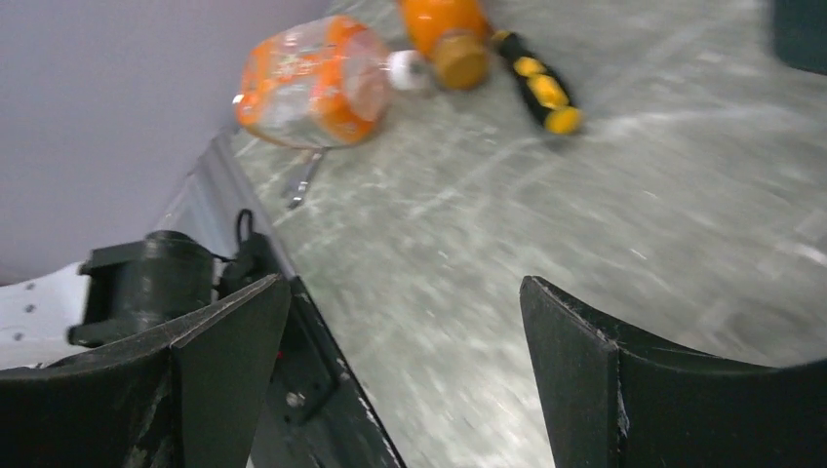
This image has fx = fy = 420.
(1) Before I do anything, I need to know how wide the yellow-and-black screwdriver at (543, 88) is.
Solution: 25 millimeters
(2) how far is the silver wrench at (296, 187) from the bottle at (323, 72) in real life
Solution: 129 millimeters
